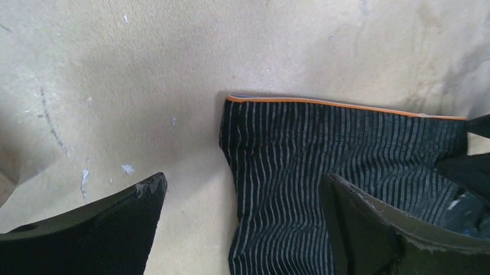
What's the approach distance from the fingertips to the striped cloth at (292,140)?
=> Approximately 44 mm
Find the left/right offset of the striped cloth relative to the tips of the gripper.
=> Right: 28 mm
